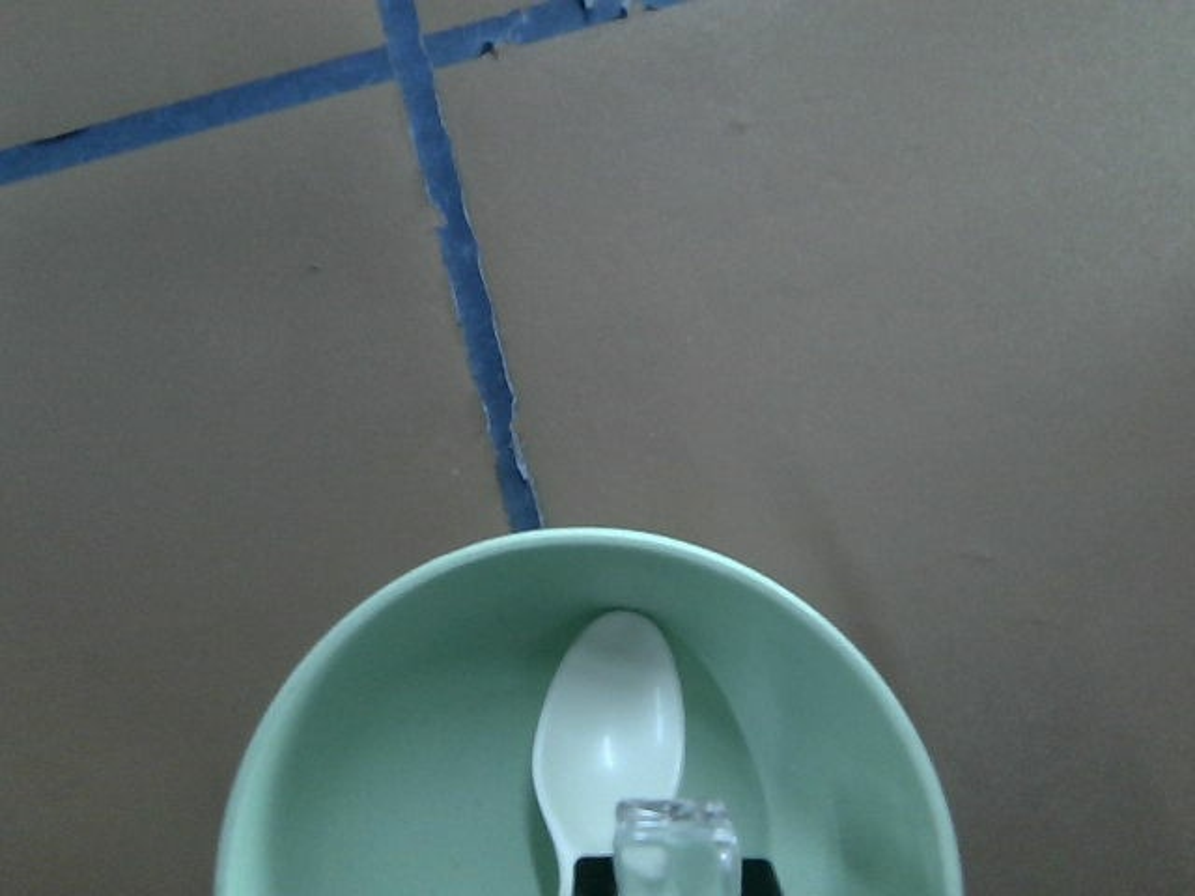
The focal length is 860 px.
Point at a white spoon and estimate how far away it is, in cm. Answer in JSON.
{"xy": [607, 747], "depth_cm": 19.6}
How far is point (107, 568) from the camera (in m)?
0.220
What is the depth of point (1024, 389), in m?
0.217
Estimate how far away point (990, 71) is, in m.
0.225
